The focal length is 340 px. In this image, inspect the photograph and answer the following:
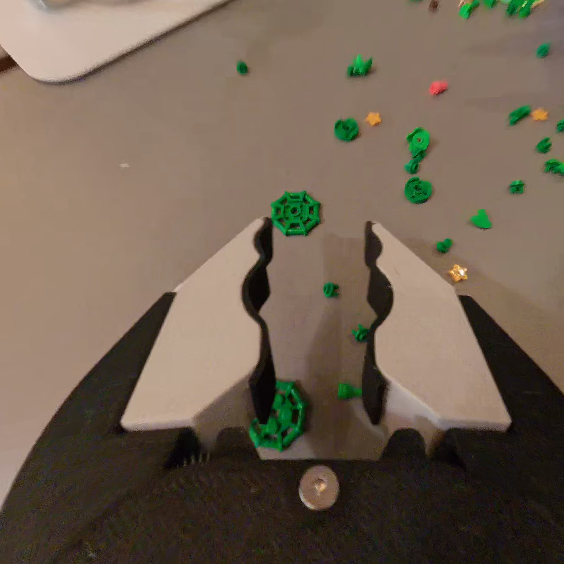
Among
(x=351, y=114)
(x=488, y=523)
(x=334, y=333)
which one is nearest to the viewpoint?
(x=488, y=523)

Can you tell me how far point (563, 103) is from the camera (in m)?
0.199

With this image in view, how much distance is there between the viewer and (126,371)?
0.257 ft

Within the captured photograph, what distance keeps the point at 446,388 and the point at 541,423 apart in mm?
17

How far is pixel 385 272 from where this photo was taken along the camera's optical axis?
3.91 inches

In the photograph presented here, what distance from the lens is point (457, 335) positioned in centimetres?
7.7

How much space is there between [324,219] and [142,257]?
10.2 cm

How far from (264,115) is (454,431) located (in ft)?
0.715

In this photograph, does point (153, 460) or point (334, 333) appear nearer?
point (153, 460)

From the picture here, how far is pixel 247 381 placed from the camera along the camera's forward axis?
73mm

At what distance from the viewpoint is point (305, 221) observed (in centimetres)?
18.8

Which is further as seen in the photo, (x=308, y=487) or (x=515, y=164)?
(x=515, y=164)

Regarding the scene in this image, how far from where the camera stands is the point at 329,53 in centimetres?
23.7

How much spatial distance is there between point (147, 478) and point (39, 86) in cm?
29.2

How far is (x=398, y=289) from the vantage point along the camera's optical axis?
0.093m

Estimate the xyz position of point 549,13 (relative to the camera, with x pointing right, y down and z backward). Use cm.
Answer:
(21.6, -21.7, -22.9)

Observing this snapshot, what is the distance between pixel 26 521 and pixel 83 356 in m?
0.134

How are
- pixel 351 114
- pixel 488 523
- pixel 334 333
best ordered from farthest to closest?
pixel 351 114, pixel 334 333, pixel 488 523

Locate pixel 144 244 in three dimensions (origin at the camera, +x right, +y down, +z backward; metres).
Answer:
(-0.074, -0.022, -0.198)

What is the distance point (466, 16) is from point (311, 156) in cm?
18.5

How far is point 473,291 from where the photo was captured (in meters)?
0.166

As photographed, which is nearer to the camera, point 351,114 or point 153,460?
point 153,460

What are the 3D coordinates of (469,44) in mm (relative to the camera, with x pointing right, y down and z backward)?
(144, -182, -226)
